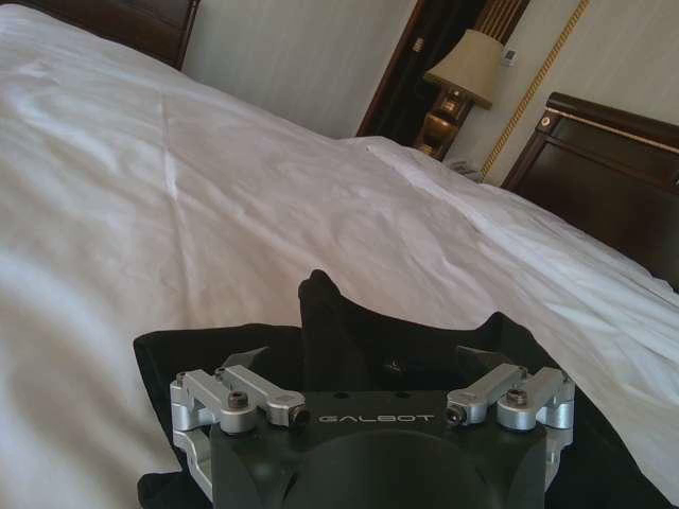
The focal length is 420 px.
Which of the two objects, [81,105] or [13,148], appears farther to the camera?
[81,105]

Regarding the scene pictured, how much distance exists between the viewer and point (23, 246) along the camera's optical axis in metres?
0.29

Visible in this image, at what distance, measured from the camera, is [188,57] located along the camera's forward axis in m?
2.88

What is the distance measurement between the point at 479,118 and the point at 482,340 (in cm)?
249.2

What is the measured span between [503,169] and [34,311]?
7.831 ft

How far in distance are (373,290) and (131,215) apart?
0.27m

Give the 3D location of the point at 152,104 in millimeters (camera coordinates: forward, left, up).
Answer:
(735, 336, 276)

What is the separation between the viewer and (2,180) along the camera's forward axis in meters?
0.35

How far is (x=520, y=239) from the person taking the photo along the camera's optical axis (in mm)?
1020

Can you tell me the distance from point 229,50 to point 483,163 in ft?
6.41

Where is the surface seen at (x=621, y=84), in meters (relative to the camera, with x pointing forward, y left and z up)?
(1.864, -1.257, 0.791)

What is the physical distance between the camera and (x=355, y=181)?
0.92 meters

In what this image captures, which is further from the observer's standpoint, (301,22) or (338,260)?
(301,22)

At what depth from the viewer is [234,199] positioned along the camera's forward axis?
0.53 metres

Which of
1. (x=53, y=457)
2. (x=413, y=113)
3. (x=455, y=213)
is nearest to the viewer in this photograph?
(x=53, y=457)

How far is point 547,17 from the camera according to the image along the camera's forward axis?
2.24 m

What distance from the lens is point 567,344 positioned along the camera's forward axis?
2.096ft

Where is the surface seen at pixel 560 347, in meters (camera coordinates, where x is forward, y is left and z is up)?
(0.617, -0.325, -0.130)

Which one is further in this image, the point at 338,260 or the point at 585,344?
the point at 585,344

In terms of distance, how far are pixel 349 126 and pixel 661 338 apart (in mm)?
3220

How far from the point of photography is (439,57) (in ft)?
11.01

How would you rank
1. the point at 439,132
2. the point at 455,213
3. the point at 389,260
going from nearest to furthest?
the point at 389,260 < the point at 455,213 < the point at 439,132

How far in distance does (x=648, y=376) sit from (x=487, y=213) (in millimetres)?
568
